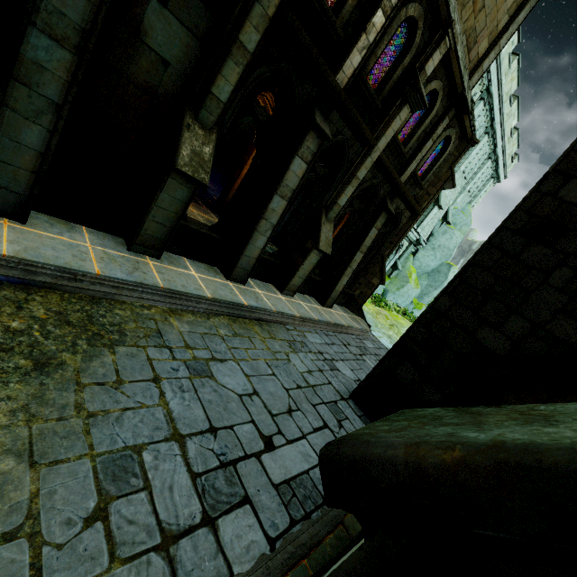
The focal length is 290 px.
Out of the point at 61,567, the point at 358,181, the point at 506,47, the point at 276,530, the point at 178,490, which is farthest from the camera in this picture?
the point at 506,47

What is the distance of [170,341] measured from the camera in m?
4.86

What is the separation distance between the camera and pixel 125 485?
2742mm

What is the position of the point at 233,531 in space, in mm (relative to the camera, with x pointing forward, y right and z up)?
(2975, -572, -2505)

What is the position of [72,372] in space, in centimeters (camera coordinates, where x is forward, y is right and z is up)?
(338, -253, -99)

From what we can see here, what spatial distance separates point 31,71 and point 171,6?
7.96 ft

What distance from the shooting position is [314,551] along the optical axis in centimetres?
298

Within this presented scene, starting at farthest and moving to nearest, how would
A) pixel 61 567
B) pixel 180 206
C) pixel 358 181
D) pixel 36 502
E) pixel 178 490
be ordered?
pixel 358 181 > pixel 180 206 > pixel 178 490 > pixel 36 502 > pixel 61 567

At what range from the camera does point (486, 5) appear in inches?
396

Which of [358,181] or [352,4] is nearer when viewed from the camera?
[352,4]

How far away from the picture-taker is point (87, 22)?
4000 mm

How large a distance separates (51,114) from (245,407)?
5.26 m

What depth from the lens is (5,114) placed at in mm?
3961

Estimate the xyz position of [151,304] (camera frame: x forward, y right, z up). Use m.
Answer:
(5.39, -2.57, -0.30)

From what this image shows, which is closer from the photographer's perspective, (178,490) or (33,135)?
(178,490)

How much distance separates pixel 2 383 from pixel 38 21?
14.8ft

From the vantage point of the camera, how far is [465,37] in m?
10.4

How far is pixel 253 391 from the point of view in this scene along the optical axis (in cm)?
507

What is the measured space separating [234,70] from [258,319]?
5.43 m

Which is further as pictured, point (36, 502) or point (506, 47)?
point (506, 47)

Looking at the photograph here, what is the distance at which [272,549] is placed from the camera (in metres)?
3.04

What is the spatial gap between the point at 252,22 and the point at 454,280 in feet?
20.8

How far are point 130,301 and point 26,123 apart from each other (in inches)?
115
